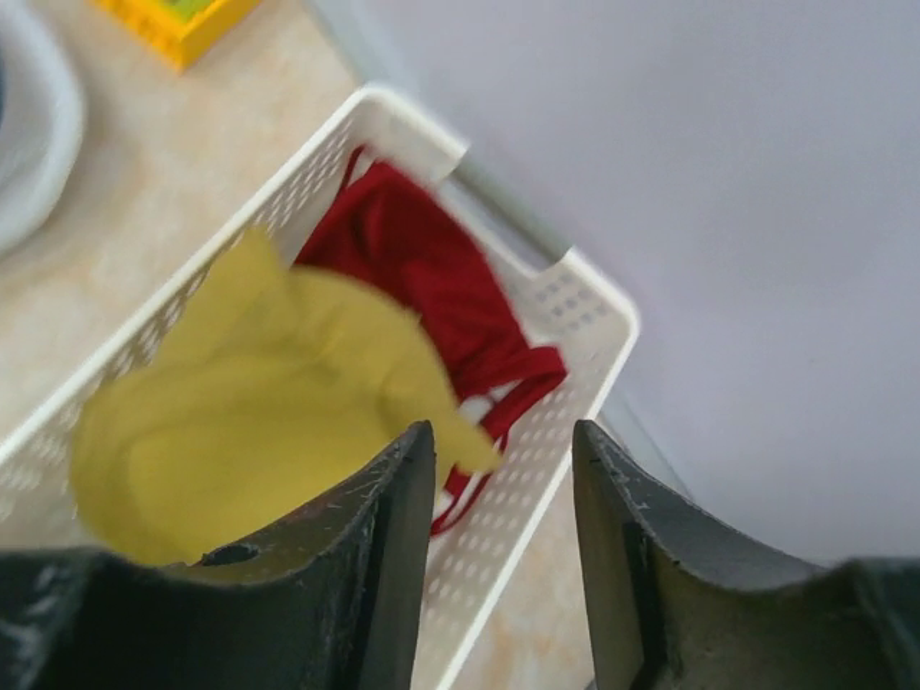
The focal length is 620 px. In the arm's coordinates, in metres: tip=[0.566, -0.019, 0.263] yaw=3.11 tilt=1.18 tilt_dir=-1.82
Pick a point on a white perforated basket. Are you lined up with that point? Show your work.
White perforated basket: pixel (10, 509)
Going straight down, the gripper lands at: (309, 480)
Offset right in the image ≈ -0.127 m
Offset up in the image ≈ -0.019 m
Image right, in the arm's axes = (cos(yaw), sin(yaw)) = (cos(3.11), sin(3.11)) = (-1.000, 0.032)
Image up, in the arm's axes = (-sin(yaw), cos(yaw)) = (-0.032, -1.000)
Move = offset right × image right + offset up × image up = -0.127 × (-1.000, 0.032) + (-0.019) × (-0.032, -1.000) = (0.128, 0.015) m
New position = tip + move = (0.566, -0.019) + (0.128, 0.015) = (0.694, -0.004) m
Length of the move = √(0.128² + 0.015²) = 0.129 m
Lined up (within 0.02 m)? 0.129 ≥ 0.02, so no
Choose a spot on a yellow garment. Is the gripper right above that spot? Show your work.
Yellow garment: pixel (293, 374)
Going straight down, the gripper lands at: (309, 480)
Offset right in the image ≈ -0.030 m
Offset up in the image ≈ 0.036 m
Image right, in the arm's axes = (cos(yaw), sin(yaw)) = (cos(3.11), sin(3.11)) = (-1.000, 0.032)
Image up, in the arm's axes = (-sin(yaw), cos(yaw)) = (-0.032, -1.000)
Move = offset right × image right + offset up × image up = -0.030 × (-1.000, 0.032) + 0.036 × (-0.032, -1.000) = (0.029, -0.037) m
New position = tip + move = (0.566, -0.019) + (0.029, -0.037) = (0.595, -0.056) m
Length of the move = √(0.029² + (-0.037)²) = 0.047 m
Lined up (within 0.02 m)? 0.047 ≥ 0.02, so no
